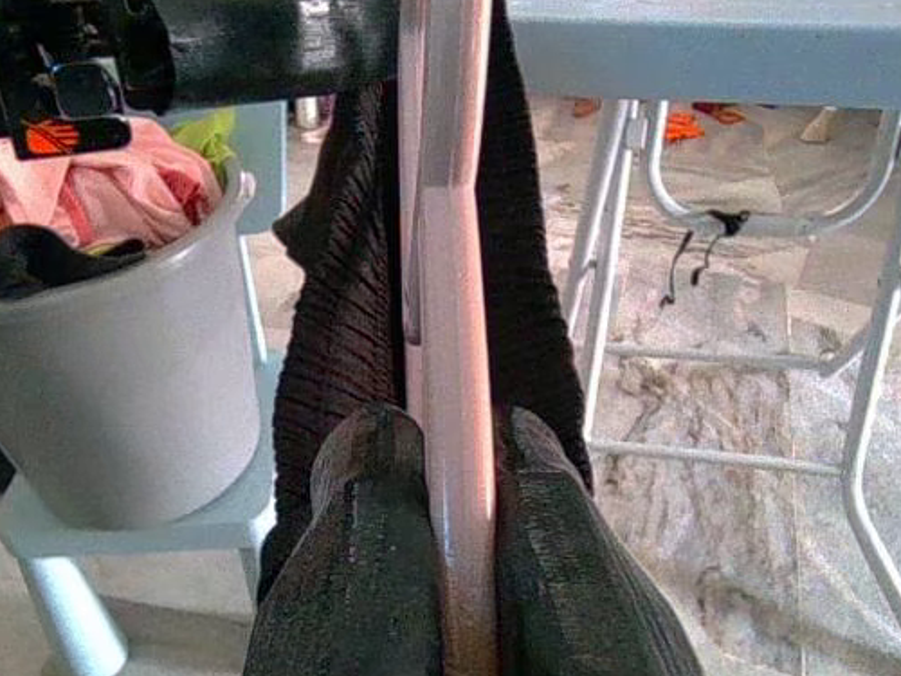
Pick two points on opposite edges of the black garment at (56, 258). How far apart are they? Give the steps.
Actual span ≈ 3.8 cm
Opposite edges: (49, 230), (64, 284)
Span in the image = sqrt((64 - 49)^2 + (284 - 230)^2) = 56 px
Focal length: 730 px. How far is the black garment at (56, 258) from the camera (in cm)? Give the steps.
Depth = focal length * actual span / span in the image = 730 * 3.8 / 56 = 49.5 cm
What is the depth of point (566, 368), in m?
0.142
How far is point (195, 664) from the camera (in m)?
0.910
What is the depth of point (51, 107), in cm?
17.6
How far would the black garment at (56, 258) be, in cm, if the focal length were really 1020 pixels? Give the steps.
Depth = focal length * actual span / span in the image = 1020 * 3.8 / 56 = 69.2 cm
